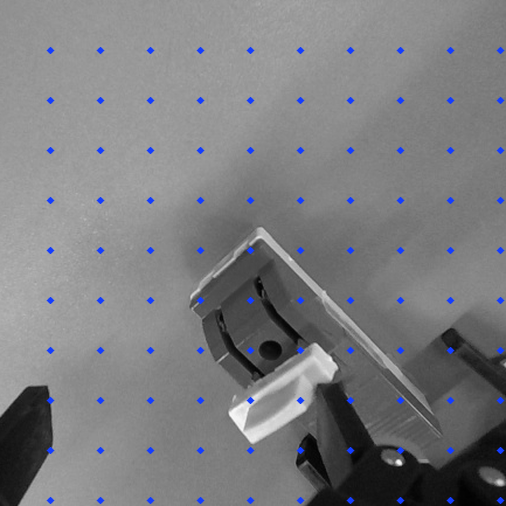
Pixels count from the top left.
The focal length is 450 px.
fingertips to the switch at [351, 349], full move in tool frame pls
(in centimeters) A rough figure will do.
7 cm to the right, then 1 cm up, then 2 cm forward
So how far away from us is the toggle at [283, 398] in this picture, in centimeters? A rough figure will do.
approx. 16 cm
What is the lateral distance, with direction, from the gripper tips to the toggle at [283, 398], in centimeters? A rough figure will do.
4 cm to the right
